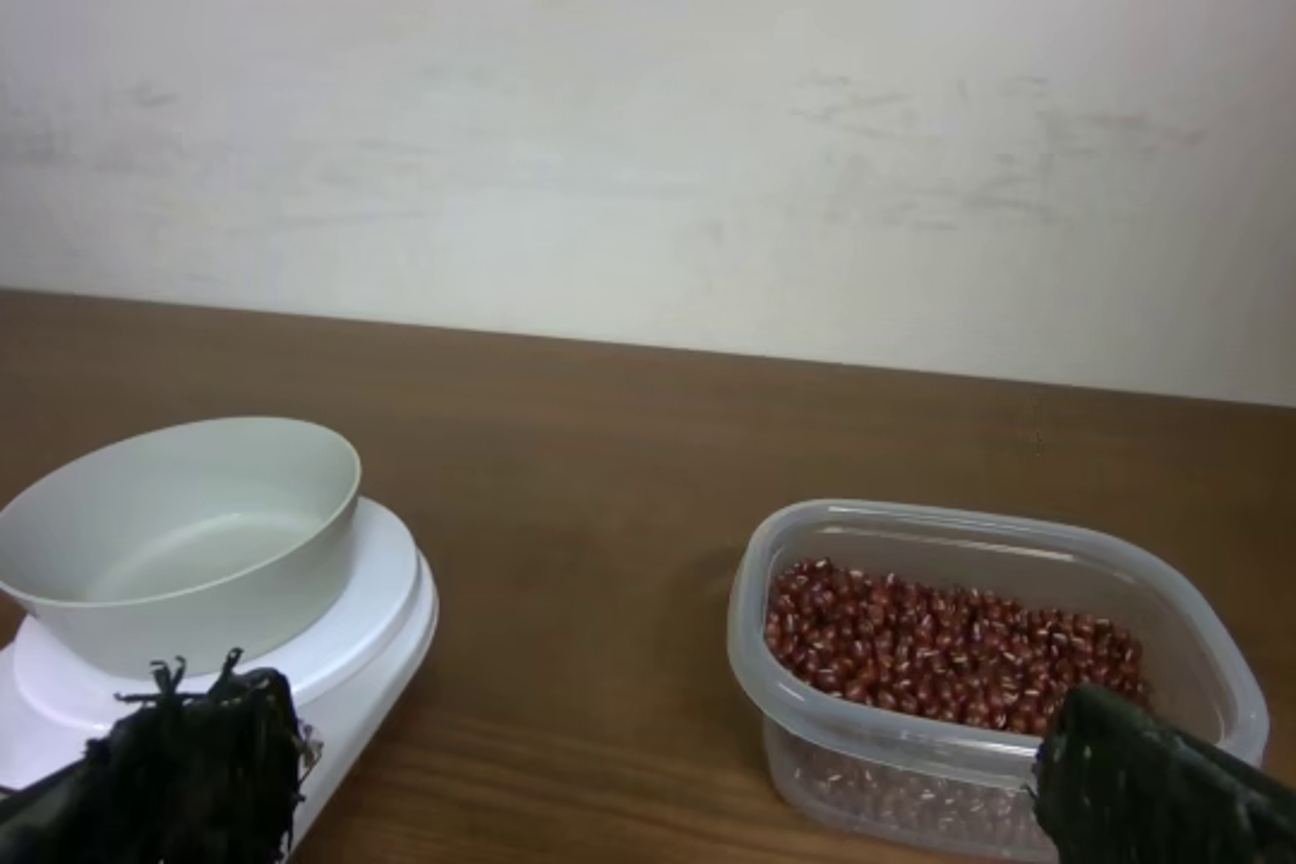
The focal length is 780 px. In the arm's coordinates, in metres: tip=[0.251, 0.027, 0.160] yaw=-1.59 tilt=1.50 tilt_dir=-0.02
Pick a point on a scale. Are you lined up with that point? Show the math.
Scale: at (8, 723)
Spot straight below the gripper: below the image
Error right in the image ≈ -0.232 m
Error up in the image ≈ 0.121 m
Image right, in the arm's axes = (cos(yaw), sin(yaw)) = (cos(-1.59), sin(-1.59)) = (-0.019, -1.000)
Image up, in the arm's axes = (-sin(yaw), cos(yaw)) = (1.000, -0.019)
Move = error right × image right + error up × image up = -0.232 × (-0.019, -1.000) + 0.121 × (1.000, -0.019) = (0.125, 0.230) m
Target = tip + move = (0.251, 0.027) + (0.125, 0.230) = (0.376, 0.257) m
Distance to move = √(0.125² + 0.230²) = 0.262 m
Lined up (within 0.02 m)? 0.262 ≥ 0.02, so no
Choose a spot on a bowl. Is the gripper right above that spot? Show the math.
Bowl: at (169, 550)
Spot straight below the gripper: below the image
Error right in the image ≈ -0.214 m
Error up in the image ≈ 0.194 m
Image right, in the arm's axes = (cos(yaw), sin(yaw)) = (cos(-1.59), sin(-1.59)) = (-0.019, -1.000)
Image up, in the arm's axes = (-sin(yaw), cos(yaw)) = (1.000, -0.019)
Move = error right × image right + error up × image up = -0.214 × (-0.019, -1.000) + 0.194 × (1.000, -0.019) = (0.198, 0.210) m
Target = tip + move = (0.251, 0.027) + (0.198, 0.210) = (0.449, 0.237) m
Distance to move = √(0.198² + 0.210²) = 0.289 m
Lined up (within 0.02 m)? 0.289 ≥ 0.02, so no
